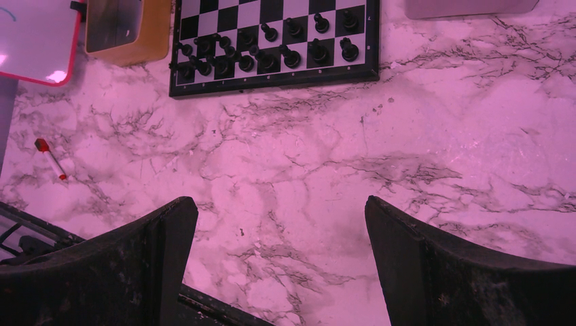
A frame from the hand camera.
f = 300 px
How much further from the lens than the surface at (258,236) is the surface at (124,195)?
Close to 10 centimetres.
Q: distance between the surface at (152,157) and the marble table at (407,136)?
About 35 centimetres apart.
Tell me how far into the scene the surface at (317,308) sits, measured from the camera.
32 centimetres or so.
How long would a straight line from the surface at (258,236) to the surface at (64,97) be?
Straight line: 46 centimetres.
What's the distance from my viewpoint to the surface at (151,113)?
Its depth is about 44 centimetres.
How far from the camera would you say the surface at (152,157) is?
Depth: 44 centimetres.
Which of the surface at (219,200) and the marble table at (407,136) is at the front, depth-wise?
The marble table at (407,136) is closer to the camera.
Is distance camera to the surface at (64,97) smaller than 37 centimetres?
No.
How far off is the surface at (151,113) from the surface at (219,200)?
18 centimetres or so.
